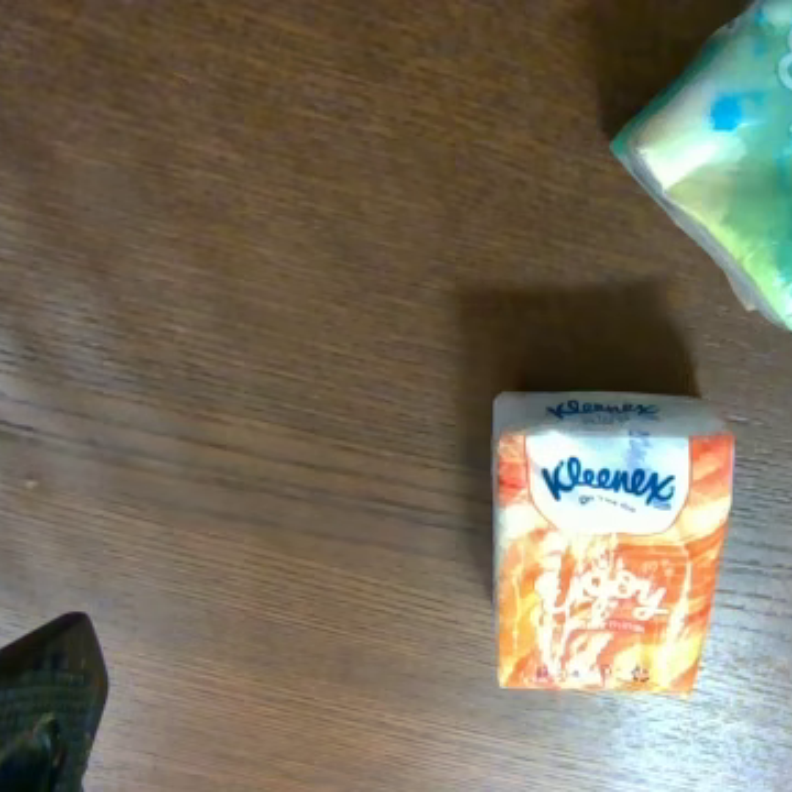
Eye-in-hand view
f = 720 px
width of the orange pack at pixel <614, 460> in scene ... 51 millimeters
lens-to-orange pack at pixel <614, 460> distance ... 154 millimeters
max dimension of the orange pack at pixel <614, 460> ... 74 millimeters
